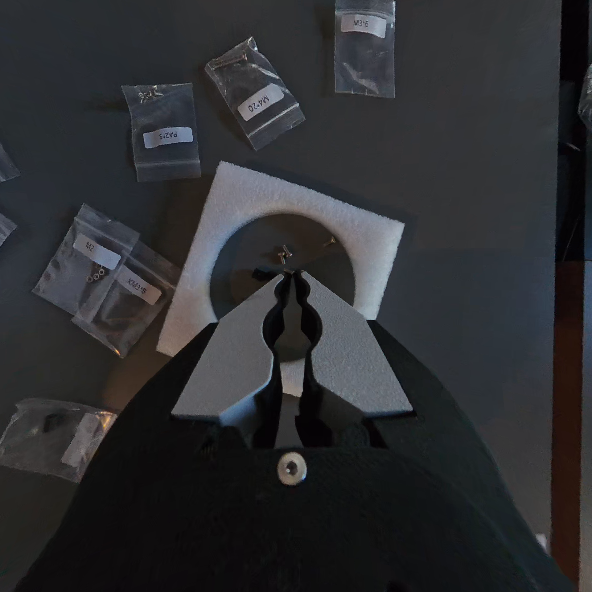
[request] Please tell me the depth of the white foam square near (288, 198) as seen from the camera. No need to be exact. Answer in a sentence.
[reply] The white foam square near (288, 198) sits 147 millimeters from the camera.
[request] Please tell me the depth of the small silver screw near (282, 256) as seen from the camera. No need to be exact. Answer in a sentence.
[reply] The small silver screw near (282, 256) sits 157 millimeters from the camera.
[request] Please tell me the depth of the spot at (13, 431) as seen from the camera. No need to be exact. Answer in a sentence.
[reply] The spot at (13, 431) sits 145 millimeters from the camera.
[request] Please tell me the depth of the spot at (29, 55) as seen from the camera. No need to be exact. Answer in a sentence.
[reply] The spot at (29, 55) sits 153 millimeters from the camera.
